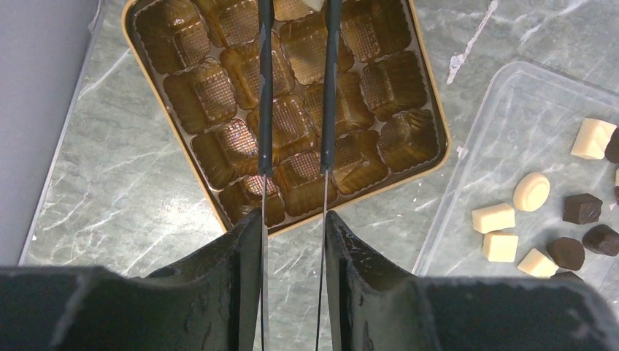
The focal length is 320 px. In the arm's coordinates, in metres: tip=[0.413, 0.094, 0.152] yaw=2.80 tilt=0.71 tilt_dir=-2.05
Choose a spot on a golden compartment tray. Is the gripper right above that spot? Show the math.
Golden compartment tray: pixel (182, 88)
Where the gripper would land: (285, 171)
Error right in the picture ≈ -0.074 m
Error up in the picture ≈ 0.066 m
Picture right, in the arm's axes = (cos(yaw), sin(yaw)) = (cos(2.80), sin(2.80)) = (-0.942, 0.335)
Picture up, in the arm's axes = (-sin(yaw), cos(yaw)) = (-0.335, -0.942)
Move = error right · picture right + error up · picture up = -0.074 · (-0.942, 0.335) + 0.066 · (-0.335, -0.942) = (0.048, -0.087) m
Target = tip + move = (0.413, 0.094) + (0.048, -0.087) = (0.461, 0.007) m
Length of the move = √(0.048² + (-0.087)²) = 0.099 m
Lined up (within 0.02 m)? 0.099 ≥ 0.02, so no
